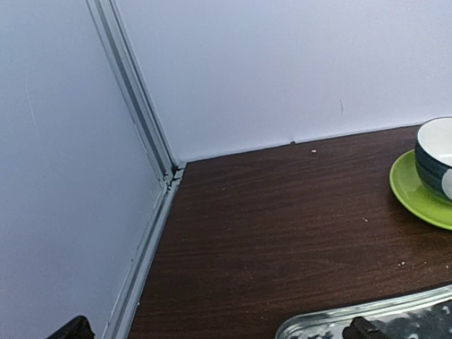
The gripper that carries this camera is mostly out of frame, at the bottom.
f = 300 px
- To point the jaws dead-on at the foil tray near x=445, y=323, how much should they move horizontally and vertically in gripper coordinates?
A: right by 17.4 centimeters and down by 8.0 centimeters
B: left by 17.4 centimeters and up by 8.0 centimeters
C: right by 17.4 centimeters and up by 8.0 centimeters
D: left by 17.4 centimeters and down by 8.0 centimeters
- A: right by 17.4 centimeters and down by 8.0 centimeters
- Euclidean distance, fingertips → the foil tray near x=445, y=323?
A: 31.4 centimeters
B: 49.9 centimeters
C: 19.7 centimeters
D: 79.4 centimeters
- C: 19.7 centimeters
